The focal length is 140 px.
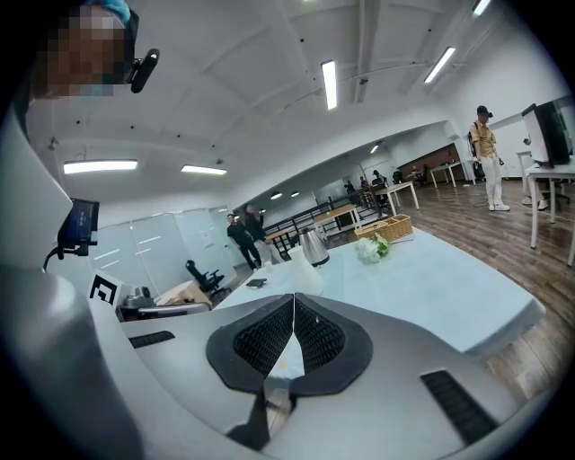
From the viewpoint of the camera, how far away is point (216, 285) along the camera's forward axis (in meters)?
2.745

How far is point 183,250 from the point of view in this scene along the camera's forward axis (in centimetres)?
274.8

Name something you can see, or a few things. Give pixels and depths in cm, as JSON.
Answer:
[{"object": "flowers", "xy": [370, 250], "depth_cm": 51.4}]

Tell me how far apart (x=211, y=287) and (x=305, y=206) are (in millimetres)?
3957

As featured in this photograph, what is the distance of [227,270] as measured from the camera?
3.677 m

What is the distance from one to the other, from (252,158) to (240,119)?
1.445 metres

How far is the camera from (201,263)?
10.022ft

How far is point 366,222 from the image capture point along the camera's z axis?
3375mm

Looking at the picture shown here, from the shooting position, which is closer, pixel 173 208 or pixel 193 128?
pixel 193 128

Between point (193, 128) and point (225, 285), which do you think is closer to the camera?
point (193, 128)

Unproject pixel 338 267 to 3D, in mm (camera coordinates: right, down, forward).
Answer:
(217, 188, 635)

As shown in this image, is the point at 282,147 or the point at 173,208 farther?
the point at 282,147

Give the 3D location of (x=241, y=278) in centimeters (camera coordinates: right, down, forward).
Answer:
(-140.8, 133.9, 338.1)

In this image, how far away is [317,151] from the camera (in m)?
3.575

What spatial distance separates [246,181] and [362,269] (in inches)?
177.32

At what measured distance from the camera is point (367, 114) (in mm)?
2915

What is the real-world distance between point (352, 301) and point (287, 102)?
12.717ft

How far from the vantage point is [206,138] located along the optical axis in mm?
2579
